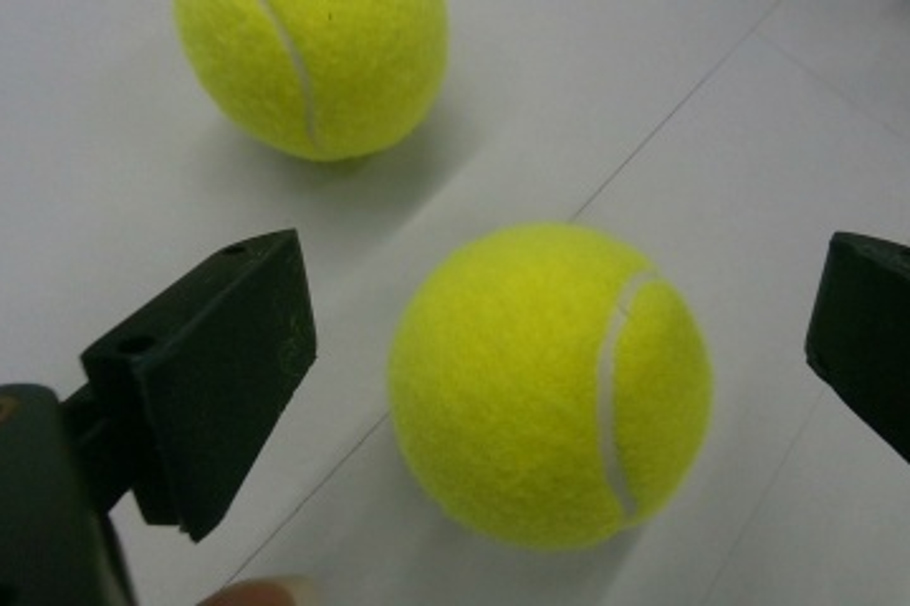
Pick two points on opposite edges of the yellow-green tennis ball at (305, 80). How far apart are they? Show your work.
Physical span ≈ 5.7 cm
Edge pixels: (200, 80), (441, 80)
Span in pixels = 441 - 200 = 241 px
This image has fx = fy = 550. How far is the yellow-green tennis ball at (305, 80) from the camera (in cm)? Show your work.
Depth = focal length · physical span / span in pixels = 550 · 5.7 / 241 = 13.0 cm
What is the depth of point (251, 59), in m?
0.120
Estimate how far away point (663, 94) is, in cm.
19.8
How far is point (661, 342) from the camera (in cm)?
9.5
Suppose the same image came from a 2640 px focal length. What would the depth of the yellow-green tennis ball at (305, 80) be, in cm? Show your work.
Depth = focal length · physical span / span in pixels = 2640 · 5.7 / 241 = 62.4 cm
